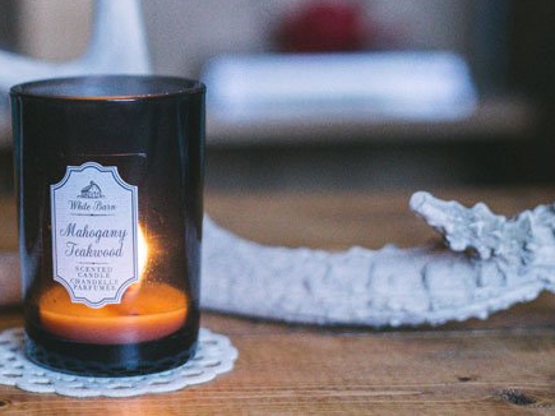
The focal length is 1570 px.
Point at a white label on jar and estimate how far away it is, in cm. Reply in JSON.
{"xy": [95, 234], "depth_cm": 59.9}
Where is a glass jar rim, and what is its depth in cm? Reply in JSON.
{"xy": [109, 87], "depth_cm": 64.1}
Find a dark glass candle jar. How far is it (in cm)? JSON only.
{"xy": [109, 221], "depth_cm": 59.8}
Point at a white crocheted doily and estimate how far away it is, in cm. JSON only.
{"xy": [42, 379], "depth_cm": 61.1}
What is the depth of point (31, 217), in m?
0.613
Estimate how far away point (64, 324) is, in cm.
61.3
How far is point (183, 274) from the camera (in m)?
0.617
